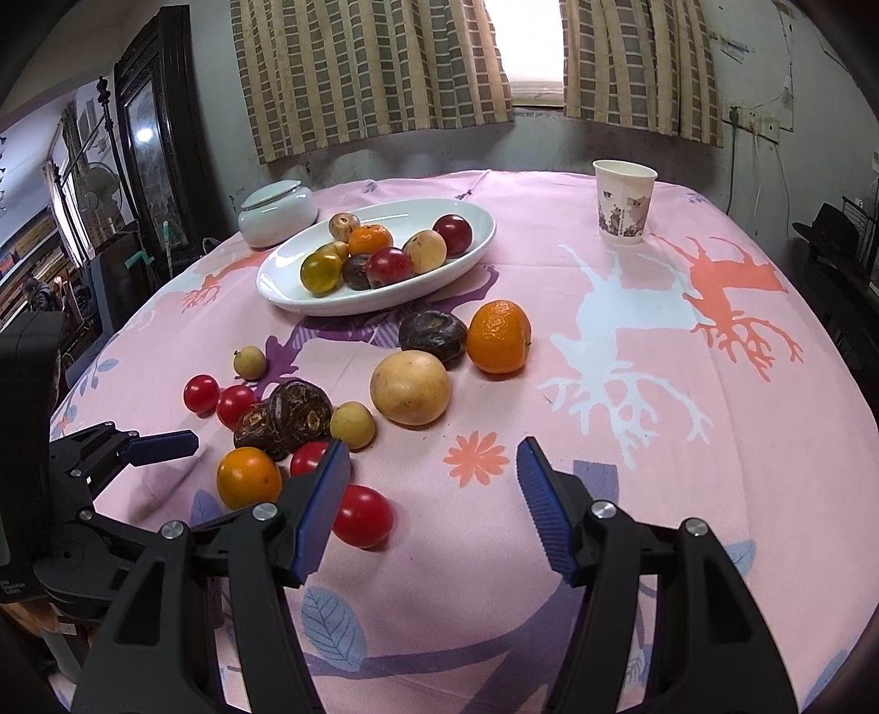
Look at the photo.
Operator: If the camera faces along -z, as in OpenGL, which would have the smaller z coordinate, the pale round fruit at pixel (410, 388) or the dark red fruit at pixel (389, 266)?
Robot: The dark red fruit.
Operator: Packing a shelf left to right in the order shown in the photo, does the paper cup at pixel (624, 184) go in before or after the dark red fruit at pixel (389, 266)?
Robot: After.
Operator: In a copy of this image mirrored left-to-right, is the dark red fruit at pixel (389, 266) to the left or right of the paper cup at pixel (624, 184)?
Robot: Right.
Operator: Someone says the pale round fruit at pixel (410, 388) is nearer to the camera than the paper cup at pixel (624, 184). Are they right?
Robot: Yes.
